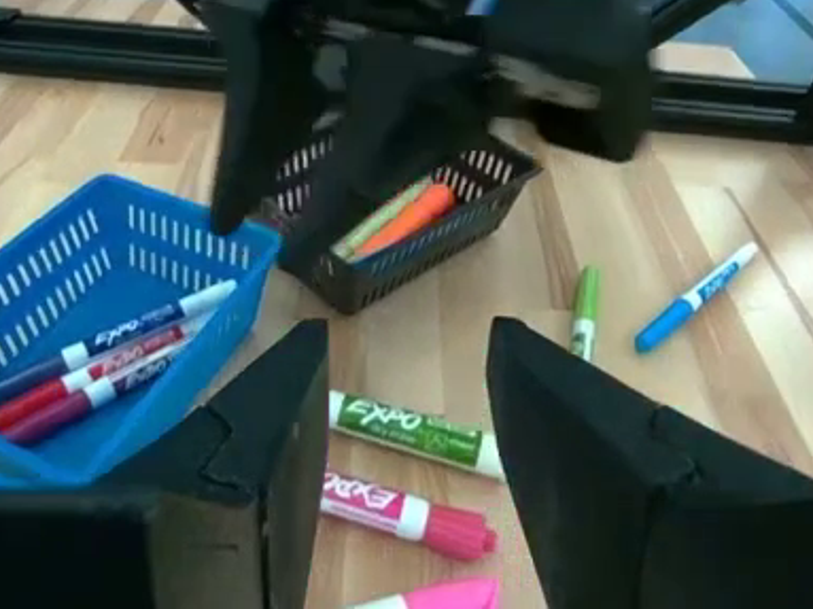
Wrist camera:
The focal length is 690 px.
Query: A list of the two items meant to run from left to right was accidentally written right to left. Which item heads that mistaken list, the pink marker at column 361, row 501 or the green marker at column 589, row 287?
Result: the green marker
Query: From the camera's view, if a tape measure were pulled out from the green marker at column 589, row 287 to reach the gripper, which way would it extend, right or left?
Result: left
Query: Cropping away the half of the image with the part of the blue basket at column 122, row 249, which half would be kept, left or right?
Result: right
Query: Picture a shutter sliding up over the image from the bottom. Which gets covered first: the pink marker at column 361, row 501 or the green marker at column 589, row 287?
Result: the pink marker
